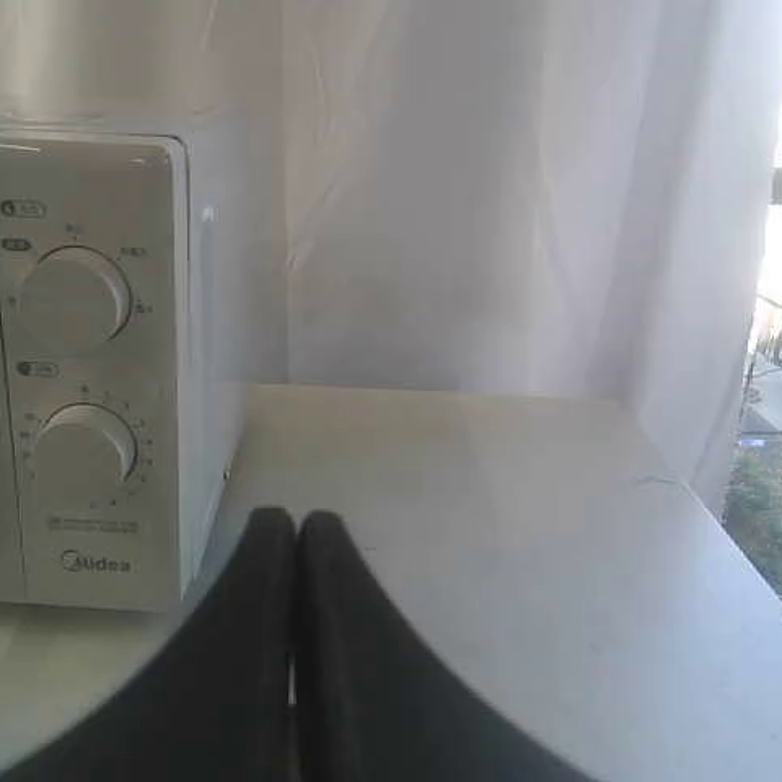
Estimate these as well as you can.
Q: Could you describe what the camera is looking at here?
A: A white microwave with two round knobs sits at the left on a pale tabletop, with a sheer white curtain hanging behind it. The dark gripper fingers reach in from the bottom, and the rest of the visible tabletop is mostly bare. A bit of bright outdoor scenery with greenery shows at the right edge.
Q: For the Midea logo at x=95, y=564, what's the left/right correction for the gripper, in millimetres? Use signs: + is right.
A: -82
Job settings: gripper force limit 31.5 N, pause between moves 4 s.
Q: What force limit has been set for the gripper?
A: The gripper force limit is set to 31.5 N.
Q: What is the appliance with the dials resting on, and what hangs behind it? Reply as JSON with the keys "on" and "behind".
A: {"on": "pale tabletop", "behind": "sheer white curtain"}
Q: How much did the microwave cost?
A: Can't tell from the photo.
